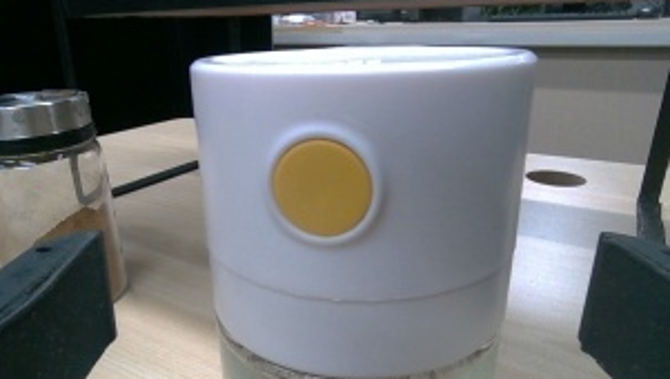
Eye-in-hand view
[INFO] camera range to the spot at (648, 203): 0.439m
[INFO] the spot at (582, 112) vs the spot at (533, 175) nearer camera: The spot at (533, 175)
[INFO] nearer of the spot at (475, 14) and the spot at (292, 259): The spot at (292, 259)
